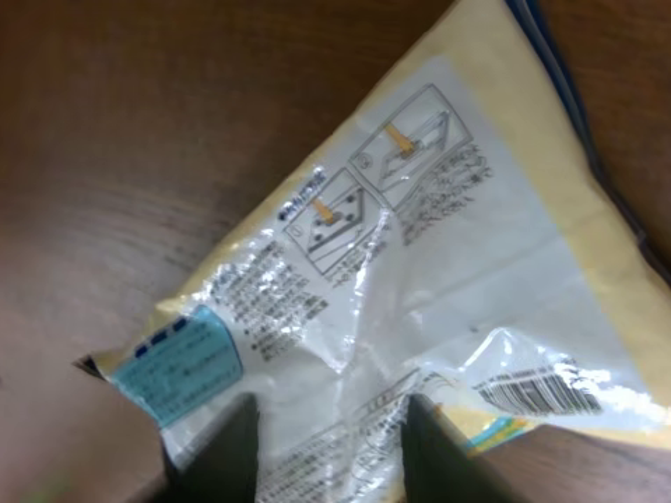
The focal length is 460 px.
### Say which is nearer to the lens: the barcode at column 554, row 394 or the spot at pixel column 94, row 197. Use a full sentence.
Between the spot at pixel column 94, row 197 and the barcode at column 554, row 394, the nearer to the camera turns out to be the barcode at column 554, row 394.

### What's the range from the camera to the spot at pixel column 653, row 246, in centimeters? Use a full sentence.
Seen from the camera, the spot at pixel column 653, row 246 lies at a depth of 13.1cm.

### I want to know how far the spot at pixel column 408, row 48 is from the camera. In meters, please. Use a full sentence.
From the lens, the spot at pixel column 408, row 48 is about 0.141m away.

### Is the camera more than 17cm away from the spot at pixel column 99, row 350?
yes

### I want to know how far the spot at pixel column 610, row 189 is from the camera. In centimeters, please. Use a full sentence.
The camera sees the spot at pixel column 610, row 189 at a depth of 13.1cm.

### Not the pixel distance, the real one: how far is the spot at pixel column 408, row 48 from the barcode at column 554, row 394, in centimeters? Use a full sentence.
A straight line from the spot at pixel column 408, row 48 to the barcode at column 554, row 394 would be 11.1cm long.

